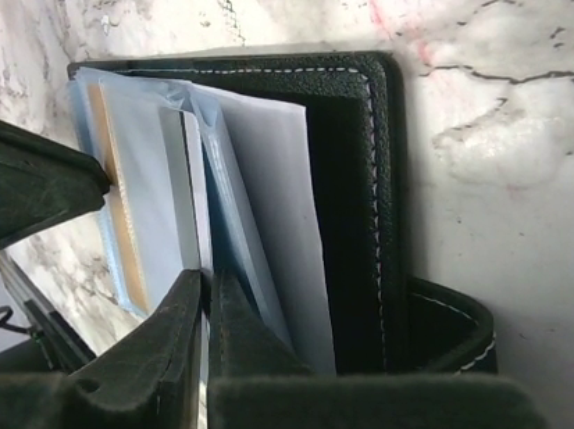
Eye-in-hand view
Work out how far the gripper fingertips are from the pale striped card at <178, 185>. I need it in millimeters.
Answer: 27 mm
